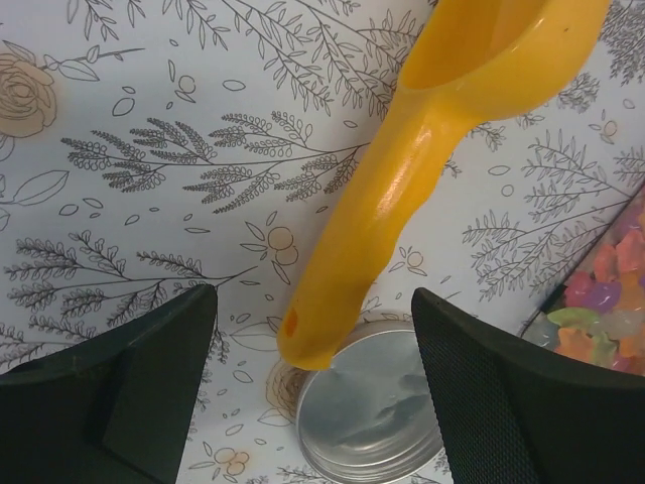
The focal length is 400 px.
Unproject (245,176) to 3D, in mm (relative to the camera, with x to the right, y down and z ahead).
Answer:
(-27, -27, 155)

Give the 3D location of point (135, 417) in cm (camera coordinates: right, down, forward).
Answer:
(-3.9, 3.8, 8.5)

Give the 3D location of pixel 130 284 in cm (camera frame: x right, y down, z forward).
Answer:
(-7.2, 1.5, 15.4)

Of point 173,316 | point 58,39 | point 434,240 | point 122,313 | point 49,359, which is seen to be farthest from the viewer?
point 434,240

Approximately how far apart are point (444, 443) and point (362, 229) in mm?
71

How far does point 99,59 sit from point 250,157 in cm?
6.0

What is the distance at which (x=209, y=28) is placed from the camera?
0.138 metres

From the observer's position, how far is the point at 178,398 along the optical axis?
0.112m

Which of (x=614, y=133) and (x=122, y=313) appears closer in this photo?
(x=122, y=313)

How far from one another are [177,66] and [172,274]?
7.8 centimetres

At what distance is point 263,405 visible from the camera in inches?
7.21

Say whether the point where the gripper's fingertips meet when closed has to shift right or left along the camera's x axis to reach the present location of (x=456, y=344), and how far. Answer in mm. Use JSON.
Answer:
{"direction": "right", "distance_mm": 38}

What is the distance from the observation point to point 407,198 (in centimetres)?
13.7

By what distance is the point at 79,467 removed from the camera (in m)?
0.069

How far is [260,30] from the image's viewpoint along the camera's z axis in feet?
0.468

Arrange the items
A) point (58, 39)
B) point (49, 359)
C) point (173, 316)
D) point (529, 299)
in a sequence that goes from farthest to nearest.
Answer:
1. point (529, 299)
2. point (58, 39)
3. point (173, 316)
4. point (49, 359)

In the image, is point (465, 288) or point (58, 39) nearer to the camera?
point (58, 39)

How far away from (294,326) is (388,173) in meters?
0.068

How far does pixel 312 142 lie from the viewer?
0.158 metres

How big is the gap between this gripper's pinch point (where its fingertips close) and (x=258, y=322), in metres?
0.035

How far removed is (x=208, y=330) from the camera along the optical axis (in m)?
0.141

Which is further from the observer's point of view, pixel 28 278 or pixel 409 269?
pixel 409 269

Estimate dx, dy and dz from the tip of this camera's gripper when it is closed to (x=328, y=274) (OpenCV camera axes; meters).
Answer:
(0.006, -0.007, -0.003)

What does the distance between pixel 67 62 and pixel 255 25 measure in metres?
0.065

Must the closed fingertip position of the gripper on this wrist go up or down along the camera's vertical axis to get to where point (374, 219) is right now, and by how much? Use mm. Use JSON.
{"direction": "up", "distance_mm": 27}

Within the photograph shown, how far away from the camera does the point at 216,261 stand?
0.160m

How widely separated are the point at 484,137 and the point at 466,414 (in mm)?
127
